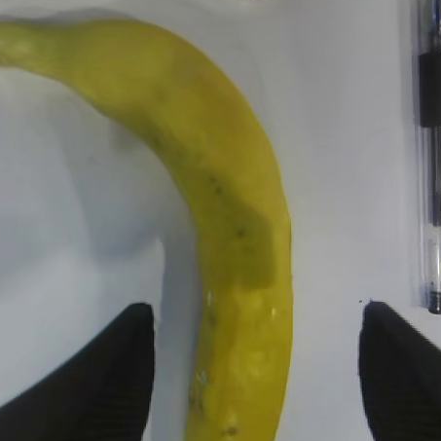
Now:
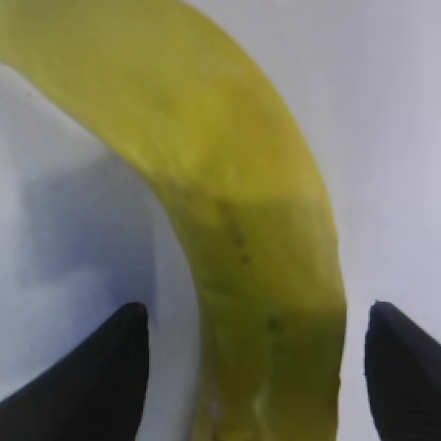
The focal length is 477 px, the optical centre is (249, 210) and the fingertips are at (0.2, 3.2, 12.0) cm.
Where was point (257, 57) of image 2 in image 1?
[221, 62]
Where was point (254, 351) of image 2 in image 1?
[228, 253]
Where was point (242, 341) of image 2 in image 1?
[220, 247]
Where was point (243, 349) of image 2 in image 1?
[221, 253]
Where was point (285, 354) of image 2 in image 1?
[249, 254]
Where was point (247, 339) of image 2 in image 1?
[222, 245]
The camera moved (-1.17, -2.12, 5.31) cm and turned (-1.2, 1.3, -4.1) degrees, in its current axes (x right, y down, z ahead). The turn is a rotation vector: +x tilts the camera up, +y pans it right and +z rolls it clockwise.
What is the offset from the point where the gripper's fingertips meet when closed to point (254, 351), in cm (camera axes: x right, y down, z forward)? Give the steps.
Match in image 1: (228, 253)
Lens distortion: small
Without the rotation = (228, 253) rotated by (1.2, -1.3, 4.1) degrees = (215, 241)
Disparity in y = 241 - 351 = -110 px
Pixels from centre = 241 - 210 = 31 px
Depth = (focal length * move down - pixels from centre * move ahead) / disparity = (477 * (-2.12) - 31 * 5.31) / (-110) = (-1011.24 - 164.61) / (-110) = -1175.85 / (-110) = 10.7 cm
Right of the camera = (x - centre x) * depth / focal length = (254 - 249) * 10.7 / 477 = 0.1 cm
Down from the camera = (y - centre y) * depth / focal length = (351 - 210) * 10.7 / 477 = 3.2 cm
Offset = (right, down, depth) - fingertips = (0.1, 3.2, 10.7) - (0.2, 3.2, 12.0) = (-0.1, 0.0, -1.3) cm
Between the fingers? yes
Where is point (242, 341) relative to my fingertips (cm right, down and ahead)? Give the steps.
Match in image 1: (220, 247)
Lens distortion: small
Without the rotation = (220, 247) rotated by (1.2, -1.3, 4.1) degrees = (207, 234)
Disparity in y = 234 - 341 = -107 px
Pixels from centre = 234 - 210 = 24 px
Depth = (focal length * move down - pixels from centre * move ahead) / disparity = (477 * (-2.12) - 24 * 5.31) / (-107) = (-1011.24 - 127.44) / (-107) = -1138.68 / (-107) = 10.6 cm
Right of the camera = (x - centre x) * depth / focal length = (242 - 249) * 10.6 / 477 = -0.2 cm
Down from the camera = (y - centre y) * depth / focal length = (341 - 210) * 10.6 / 477 = 2.9 cm
Offset = (right, down, depth) - fingertips = (-0.2, 2.9, 10.6) - (0.2, 3.2, 12.0) = (-0.4, -0.3, -1.4) cm
Between the fingers? yes
